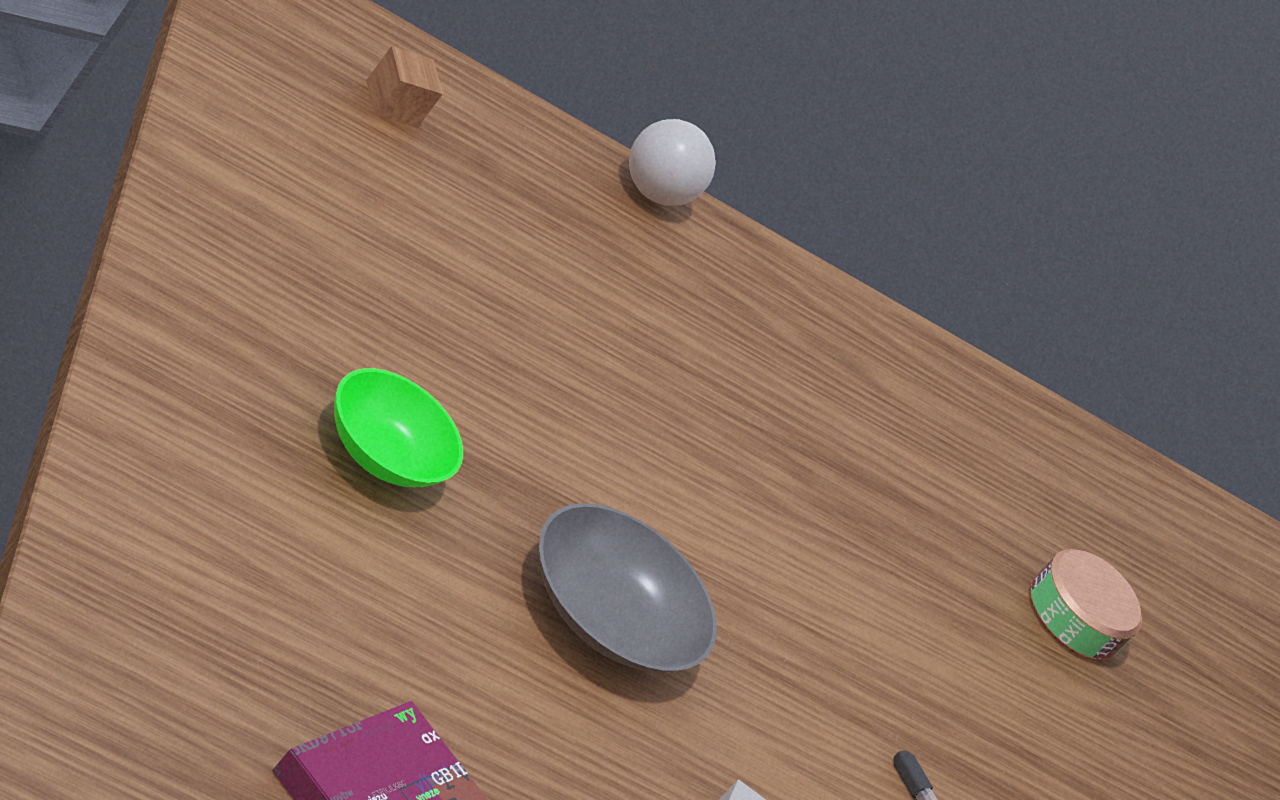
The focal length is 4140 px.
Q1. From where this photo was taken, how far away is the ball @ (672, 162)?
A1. 3.16 m

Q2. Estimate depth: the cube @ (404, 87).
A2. 3.06 m

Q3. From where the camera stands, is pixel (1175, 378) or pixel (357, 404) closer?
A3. pixel (357, 404)

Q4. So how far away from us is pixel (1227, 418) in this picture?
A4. 5.17 m

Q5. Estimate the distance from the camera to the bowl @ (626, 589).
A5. 2.86 m

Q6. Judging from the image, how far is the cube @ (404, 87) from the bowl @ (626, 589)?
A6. 0.45 m

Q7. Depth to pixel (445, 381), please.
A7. 2.90 m

